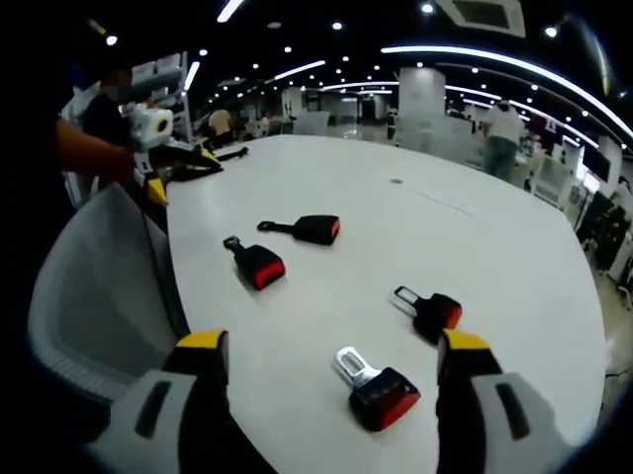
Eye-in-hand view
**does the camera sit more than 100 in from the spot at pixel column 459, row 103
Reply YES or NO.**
YES

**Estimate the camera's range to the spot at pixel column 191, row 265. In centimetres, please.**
30.5

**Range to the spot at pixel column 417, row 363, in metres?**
0.171

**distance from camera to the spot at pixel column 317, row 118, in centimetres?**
156.6

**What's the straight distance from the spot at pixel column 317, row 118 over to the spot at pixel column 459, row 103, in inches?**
205.6

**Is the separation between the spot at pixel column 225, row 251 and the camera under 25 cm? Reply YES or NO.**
NO

